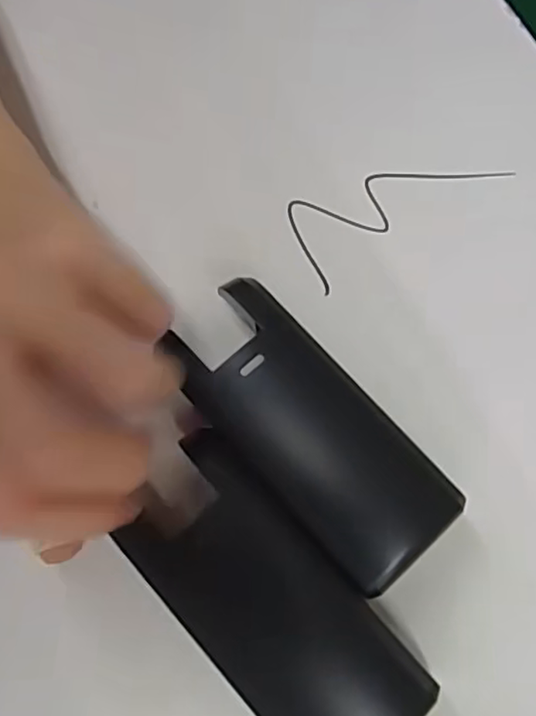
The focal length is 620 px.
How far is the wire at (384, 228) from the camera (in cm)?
23.9
